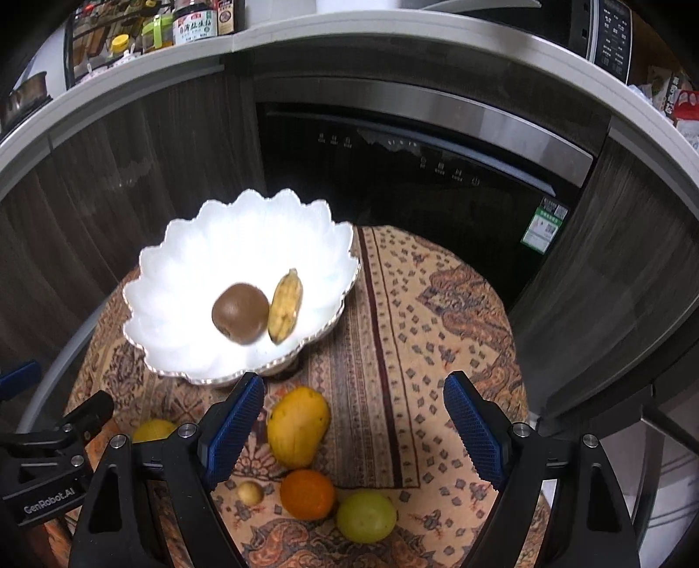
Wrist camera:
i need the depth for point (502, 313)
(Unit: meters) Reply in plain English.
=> The range from the camera to point (502, 313) is 0.322 m.
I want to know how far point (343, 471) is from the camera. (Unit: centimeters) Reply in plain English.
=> The range from the camera to point (343, 471) is 20.7 cm.
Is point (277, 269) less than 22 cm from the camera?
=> Nope
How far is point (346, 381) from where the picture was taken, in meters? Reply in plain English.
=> The distance from the camera to point (346, 381) is 0.264 m.
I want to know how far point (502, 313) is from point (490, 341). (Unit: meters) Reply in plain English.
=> Taking depth into account, point (502, 313) and point (490, 341) are 0.055 m apart.
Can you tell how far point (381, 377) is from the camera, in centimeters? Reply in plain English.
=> The range from the camera to point (381, 377) is 26.6 cm.
